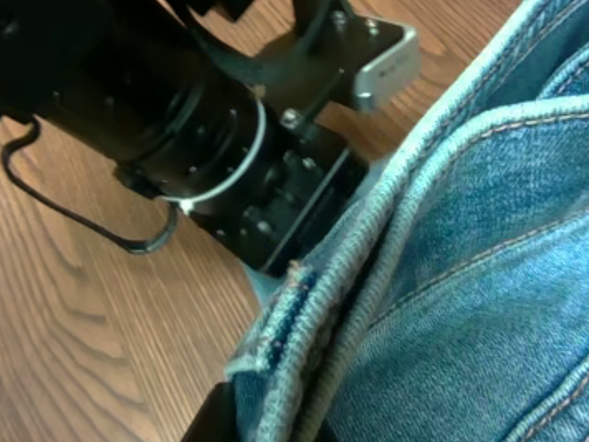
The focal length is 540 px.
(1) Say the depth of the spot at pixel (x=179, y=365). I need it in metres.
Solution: Depth: 0.316 m.
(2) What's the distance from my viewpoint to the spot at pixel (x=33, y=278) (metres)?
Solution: It's roughly 0.353 m from the lens.
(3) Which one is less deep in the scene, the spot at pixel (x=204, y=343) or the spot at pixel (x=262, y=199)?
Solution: The spot at pixel (x=262, y=199) is nearer the lens.
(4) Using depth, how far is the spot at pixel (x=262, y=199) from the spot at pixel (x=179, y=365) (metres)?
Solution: Somewhere around 0.141 m.
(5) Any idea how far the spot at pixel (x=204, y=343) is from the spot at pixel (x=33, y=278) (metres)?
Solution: About 0.132 m.
